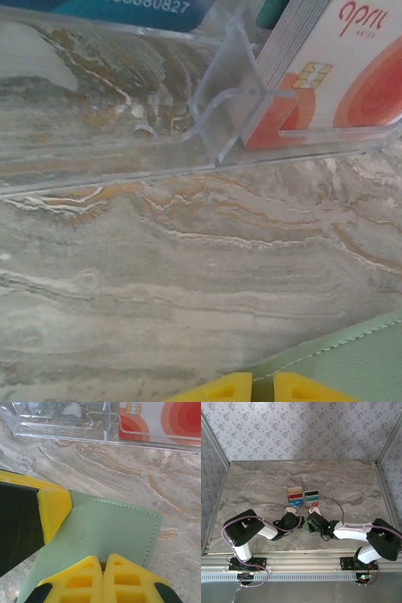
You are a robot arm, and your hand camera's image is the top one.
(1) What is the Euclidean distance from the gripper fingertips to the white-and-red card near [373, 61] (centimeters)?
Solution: My estimate: 10.0 cm.
